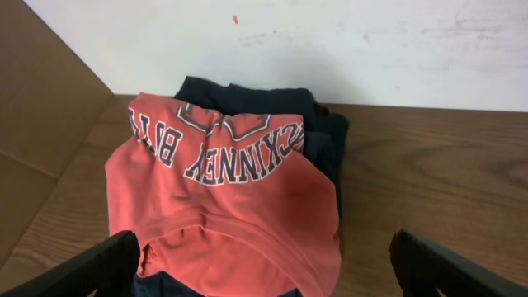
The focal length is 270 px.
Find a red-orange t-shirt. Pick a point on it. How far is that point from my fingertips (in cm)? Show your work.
Where the fingertips would meet: at (263, 243), depth ≈ 9.5 cm
Red-orange t-shirt: at (223, 199), depth ≈ 30.0 cm
Ahead = object depth − fingertip depth = 30.0 − 9.5 = 20.5 cm
Right of the fingertips ≈ -4.7 cm
Down from the fingertips ≈ 2.3 cm
Total distance = √(ahead² + right² + down²) = √(20.5² + (-4.7)² + 2.3²) = 21.2 cm
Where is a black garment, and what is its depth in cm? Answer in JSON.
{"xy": [233, 99], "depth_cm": 44.3}
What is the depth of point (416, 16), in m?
0.313
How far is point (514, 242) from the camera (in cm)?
31.5
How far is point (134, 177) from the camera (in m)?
0.297
